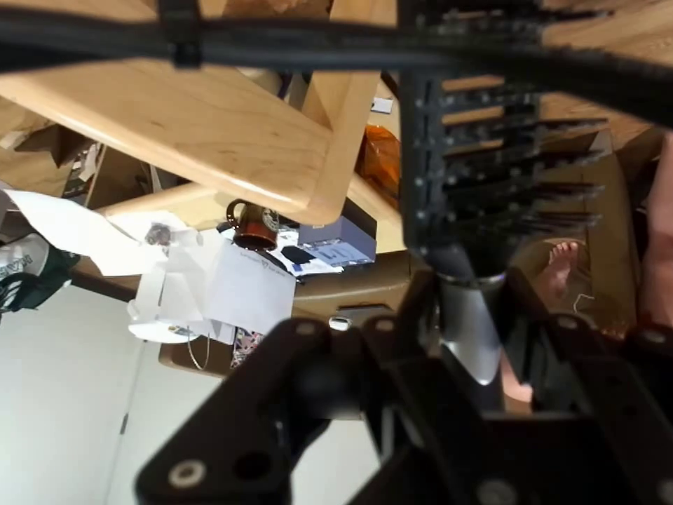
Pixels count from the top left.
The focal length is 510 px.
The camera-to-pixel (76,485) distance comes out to 3.66 metres.
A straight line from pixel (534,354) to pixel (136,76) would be 0.22 metres long.
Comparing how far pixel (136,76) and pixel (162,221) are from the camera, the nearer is pixel (136,76).
